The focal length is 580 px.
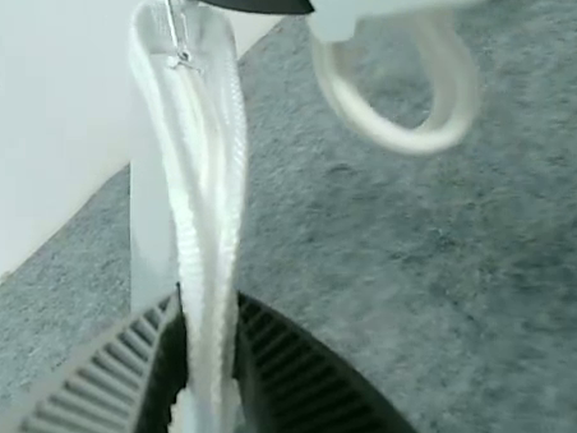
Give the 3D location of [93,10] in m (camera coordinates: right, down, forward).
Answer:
(-0.162, -0.171, 0.468)

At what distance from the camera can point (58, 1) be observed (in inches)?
17.43

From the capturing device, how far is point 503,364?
235 millimetres

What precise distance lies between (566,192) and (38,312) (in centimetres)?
29.4

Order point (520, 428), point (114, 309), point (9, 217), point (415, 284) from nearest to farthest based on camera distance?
1. point (520, 428)
2. point (415, 284)
3. point (114, 309)
4. point (9, 217)

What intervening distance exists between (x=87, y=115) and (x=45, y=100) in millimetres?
39

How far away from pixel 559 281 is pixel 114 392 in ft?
0.691

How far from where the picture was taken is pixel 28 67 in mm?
440

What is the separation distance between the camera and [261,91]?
40.6 cm

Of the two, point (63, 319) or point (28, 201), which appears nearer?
point (63, 319)

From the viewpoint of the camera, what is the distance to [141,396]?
0.091 m

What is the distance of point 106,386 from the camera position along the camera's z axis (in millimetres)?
92

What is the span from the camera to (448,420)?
0.227 m

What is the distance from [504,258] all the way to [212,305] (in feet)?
0.591

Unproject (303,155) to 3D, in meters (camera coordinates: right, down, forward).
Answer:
(0.009, -0.037, 0.348)

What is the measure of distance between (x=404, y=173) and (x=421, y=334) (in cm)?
9.5

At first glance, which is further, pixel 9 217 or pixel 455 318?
pixel 9 217

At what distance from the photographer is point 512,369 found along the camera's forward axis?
0.232 m

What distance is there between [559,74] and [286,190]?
15.9 cm

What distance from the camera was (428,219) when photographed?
290 millimetres

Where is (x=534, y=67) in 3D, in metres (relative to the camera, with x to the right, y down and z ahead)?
(0.136, -0.083, 0.329)

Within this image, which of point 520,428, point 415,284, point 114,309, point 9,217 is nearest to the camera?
point 520,428
